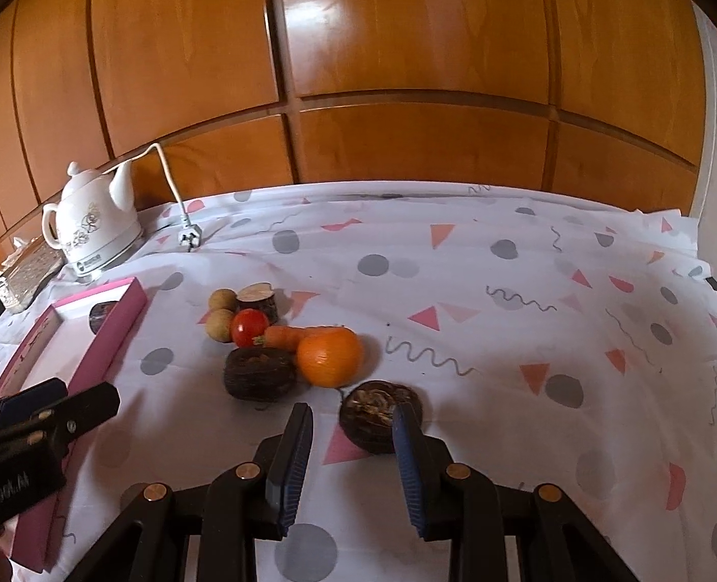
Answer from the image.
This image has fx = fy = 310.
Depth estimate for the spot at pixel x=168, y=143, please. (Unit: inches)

16.6 in.

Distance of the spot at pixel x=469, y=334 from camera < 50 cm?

Yes.

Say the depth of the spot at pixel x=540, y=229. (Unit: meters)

Somewhere near 0.296 m.

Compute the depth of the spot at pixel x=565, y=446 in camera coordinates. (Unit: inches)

Around 5.4 in.

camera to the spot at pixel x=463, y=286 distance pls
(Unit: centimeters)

I'd say 26.9 cm.

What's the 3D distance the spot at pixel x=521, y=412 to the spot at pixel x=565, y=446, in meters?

It's about 0.037 m.

